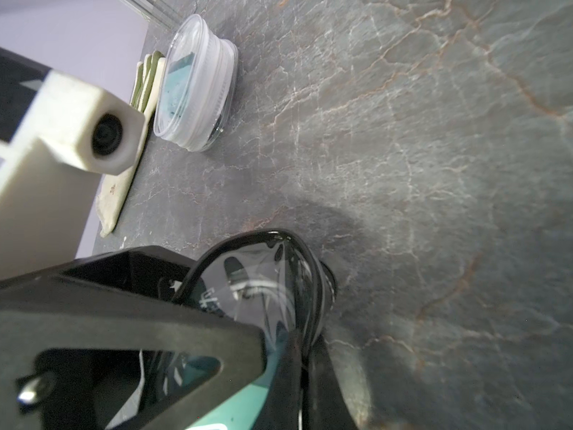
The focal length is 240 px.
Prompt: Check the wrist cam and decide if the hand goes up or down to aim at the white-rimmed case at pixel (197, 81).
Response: up

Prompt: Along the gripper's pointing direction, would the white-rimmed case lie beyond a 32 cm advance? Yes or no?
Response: no

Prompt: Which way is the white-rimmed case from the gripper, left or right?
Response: left

